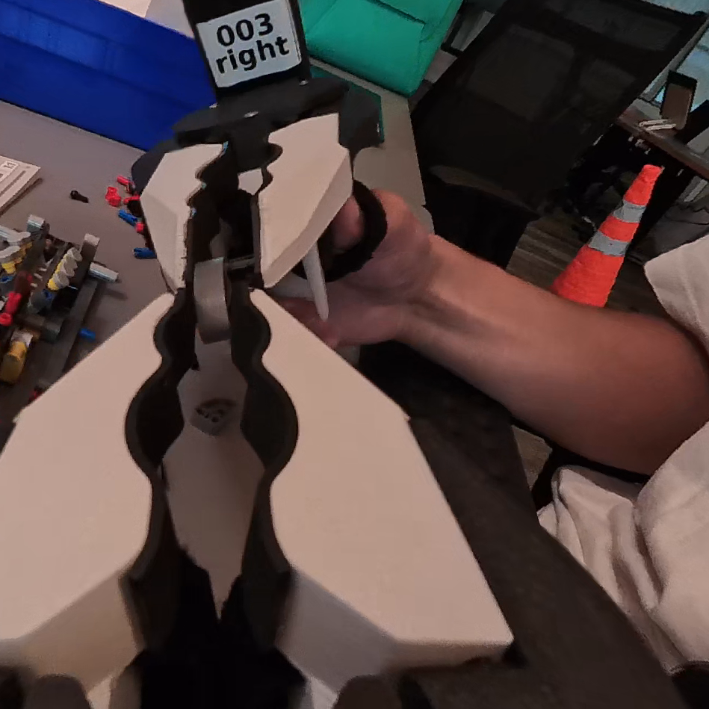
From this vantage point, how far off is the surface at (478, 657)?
68 millimeters
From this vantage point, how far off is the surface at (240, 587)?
222 millimeters
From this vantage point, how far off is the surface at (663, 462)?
384 millimeters
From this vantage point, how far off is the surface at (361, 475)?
88 millimeters
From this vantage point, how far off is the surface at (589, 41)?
1299 millimeters
